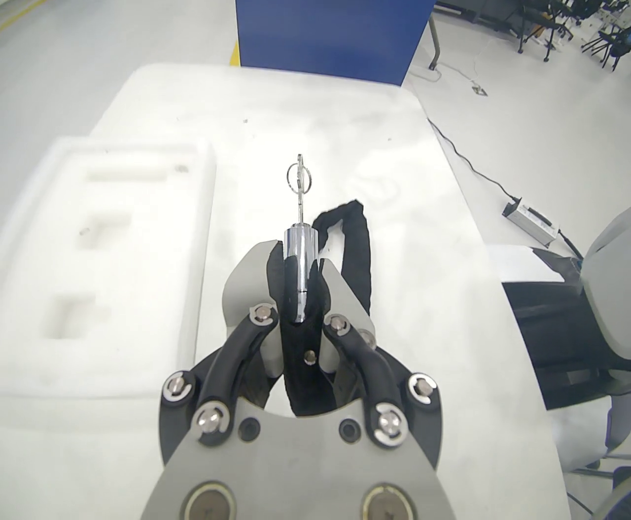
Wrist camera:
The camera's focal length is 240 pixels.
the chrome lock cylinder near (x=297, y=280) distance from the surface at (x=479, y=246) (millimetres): 333
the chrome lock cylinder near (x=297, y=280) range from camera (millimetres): 112
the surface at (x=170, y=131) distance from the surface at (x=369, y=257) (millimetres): 366
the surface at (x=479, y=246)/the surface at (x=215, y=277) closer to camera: surface at (x=215, y=277)
